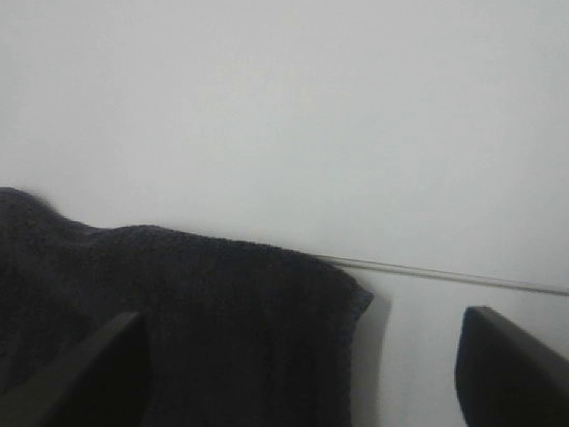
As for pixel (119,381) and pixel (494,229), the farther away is pixel (494,229).
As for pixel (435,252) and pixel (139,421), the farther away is pixel (435,252).
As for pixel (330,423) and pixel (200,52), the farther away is pixel (200,52).
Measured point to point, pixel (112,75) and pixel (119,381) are 22 centimeters apart.
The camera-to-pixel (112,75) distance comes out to 28 centimeters.
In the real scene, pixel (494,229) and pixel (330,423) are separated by 9 centimeters, point to point.
